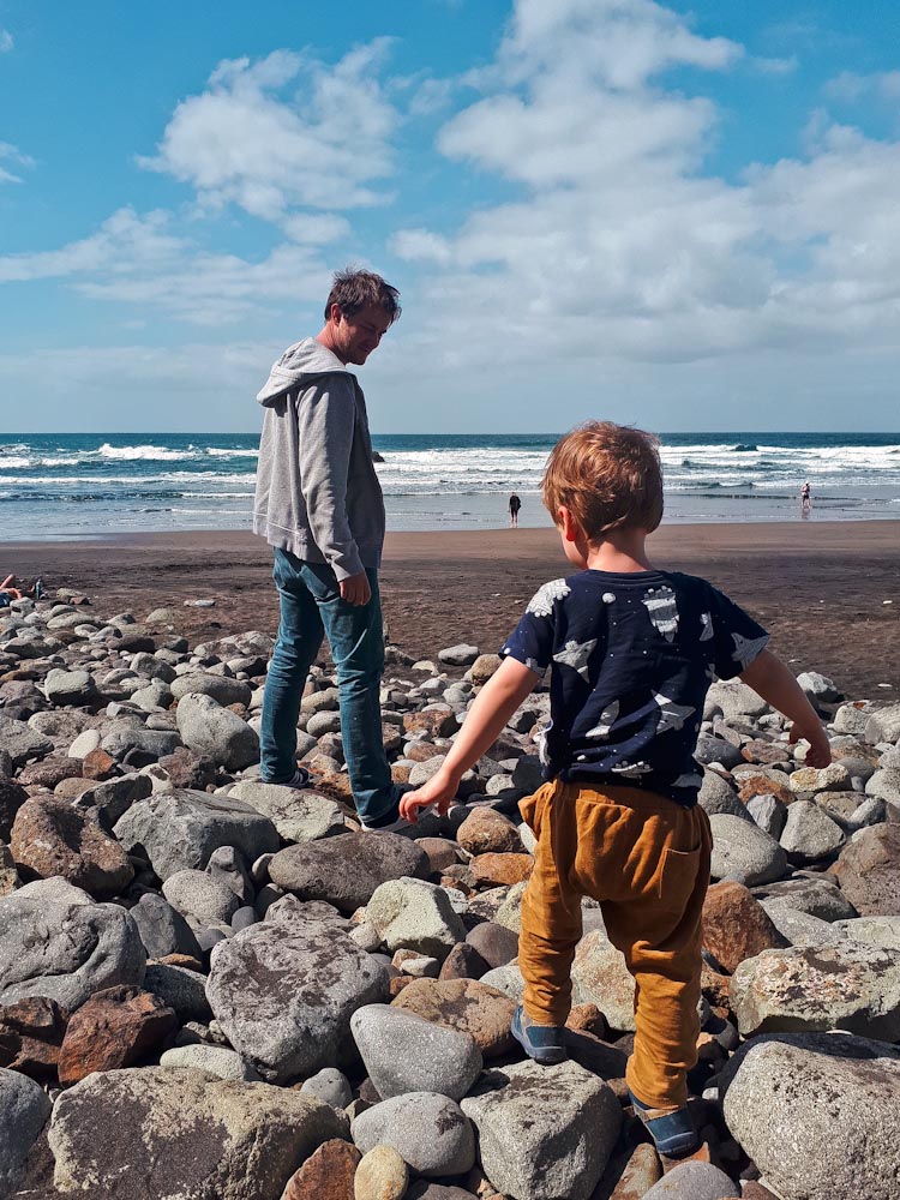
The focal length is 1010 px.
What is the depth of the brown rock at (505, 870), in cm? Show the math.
Edge pixels: (469, 870), (532, 869)
Actual size ≈ 21.3 cm
Size in pixels = √((532 − 469)² + (870 − 869)²) = 63 px
Depth = focal length × actual size / size in pixels = 1010 × 21.3 / 63 = 341.5 cm
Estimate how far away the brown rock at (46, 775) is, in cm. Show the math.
Edge pixels: (22, 785), (81, 760)
Actual size ≈ 26.0 cm
Size in pixels = √((81 − 22)² + (785 − 760)²) = 64 px
Depth = focal length × actual size / size in pixels = 1010 × 26.0 / 64 = 410.3 cm
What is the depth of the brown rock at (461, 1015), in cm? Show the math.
Edge pixels: (408, 983), (512, 1045)
Actual size ≈ 29.1 cm
Size in pixels = √((512 − 408)² + (1045 − 983)²) = 121 px
Depth = focal length × actual size / size in pixels = 1010 × 29.1 / 121 = 242.9 cm
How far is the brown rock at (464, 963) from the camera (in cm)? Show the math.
Edge pixels: (440, 967), (490, 967)
Actual size ≈ 13.3 cm
Size in pixels = 490 − 440 = 50 px
Depth = focal length × actual size / size in pixels = 1010 × 13.3 / 50 = 268.7 cm
